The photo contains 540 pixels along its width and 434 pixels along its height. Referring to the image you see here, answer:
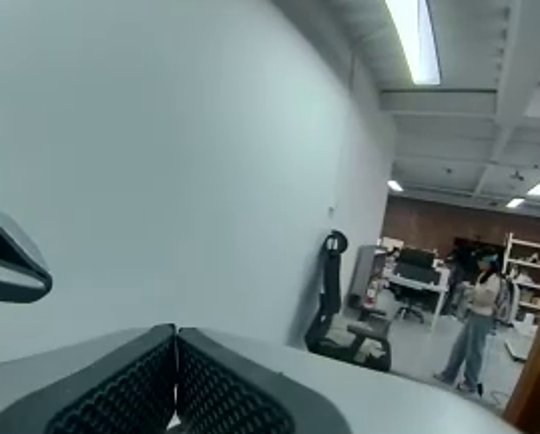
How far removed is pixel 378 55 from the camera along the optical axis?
7.714 ft

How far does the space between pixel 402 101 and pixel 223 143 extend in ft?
8.19

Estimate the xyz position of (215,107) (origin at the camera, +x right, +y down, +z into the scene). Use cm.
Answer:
(-19.2, -41.4, 108.4)

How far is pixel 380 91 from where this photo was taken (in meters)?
3.01

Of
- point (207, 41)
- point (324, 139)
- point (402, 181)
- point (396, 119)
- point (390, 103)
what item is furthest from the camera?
point (402, 181)

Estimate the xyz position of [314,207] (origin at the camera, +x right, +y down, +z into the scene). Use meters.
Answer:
(0.288, -0.056, 2.027)

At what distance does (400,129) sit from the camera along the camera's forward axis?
416.7cm

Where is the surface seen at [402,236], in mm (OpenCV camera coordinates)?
(2681, 409, 6264)

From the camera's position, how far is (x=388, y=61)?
2.43 metres

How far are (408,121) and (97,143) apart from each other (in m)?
4.01

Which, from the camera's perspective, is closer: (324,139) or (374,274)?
(324,139)

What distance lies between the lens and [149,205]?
3.020 ft

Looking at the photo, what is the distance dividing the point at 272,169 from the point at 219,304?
2.257ft

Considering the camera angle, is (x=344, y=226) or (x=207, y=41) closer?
(x=207, y=41)

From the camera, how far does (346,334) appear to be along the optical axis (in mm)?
2052

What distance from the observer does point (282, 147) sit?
1.54m

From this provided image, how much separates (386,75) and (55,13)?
2.82 meters

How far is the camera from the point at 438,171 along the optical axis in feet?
17.55

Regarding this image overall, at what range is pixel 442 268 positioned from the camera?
529.1 cm

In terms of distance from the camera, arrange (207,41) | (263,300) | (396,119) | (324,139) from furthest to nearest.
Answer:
(396,119) > (324,139) > (263,300) > (207,41)

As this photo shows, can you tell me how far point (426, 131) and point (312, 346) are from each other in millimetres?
3365

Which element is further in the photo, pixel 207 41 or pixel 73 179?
pixel 207 41

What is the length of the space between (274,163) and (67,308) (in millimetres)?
1116
